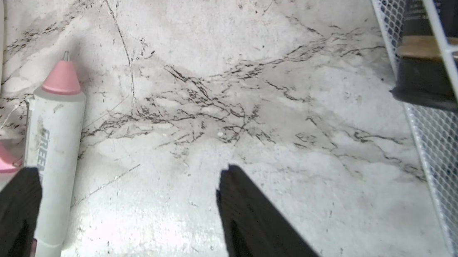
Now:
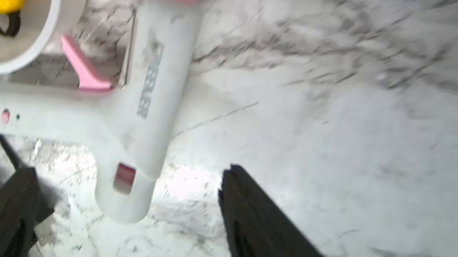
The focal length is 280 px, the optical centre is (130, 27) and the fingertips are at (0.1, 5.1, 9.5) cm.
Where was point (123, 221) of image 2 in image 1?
out of view
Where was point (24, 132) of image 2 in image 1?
out of view
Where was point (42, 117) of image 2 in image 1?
out of view
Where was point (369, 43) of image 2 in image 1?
[208, 108]
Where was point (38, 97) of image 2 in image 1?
out of view
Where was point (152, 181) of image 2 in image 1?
[56, 247]
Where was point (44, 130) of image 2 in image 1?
out of view
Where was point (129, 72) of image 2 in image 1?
[27, 155]
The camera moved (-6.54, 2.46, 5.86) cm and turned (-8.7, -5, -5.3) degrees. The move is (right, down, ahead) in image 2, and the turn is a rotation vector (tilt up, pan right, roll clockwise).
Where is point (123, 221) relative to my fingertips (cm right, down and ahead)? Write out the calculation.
Same point in image 1: out of view, so can't triangulate
Depth by eye ≈ 17.7 cm
Right of the camera ≈ -0.4 cm
Down from the camera ≈ 11.5 cm
Offset = (right, down, depth) - fingertips = (-0.4, 11.5, 17.7) - (0.1, 5.1, 9.5) = (-0.5, 6.4, 8.2) cm
Between the fingers? no
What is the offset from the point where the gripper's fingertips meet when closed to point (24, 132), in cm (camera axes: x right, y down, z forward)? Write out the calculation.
Same point in image 1: out of view, so can't triangulate
Depth by eye ≈ 19.2 cm
Right of the camera ≈ -7.2 cm
Down from the camera ≈ 6.7 cm
Offset = (right, down, depth) - fingertips = (-7.2, 6.7, 19.2) - (0.1, 5.1, 9.5) = (-7.3, 1.6, 9.7) cm
Between the fingers? no
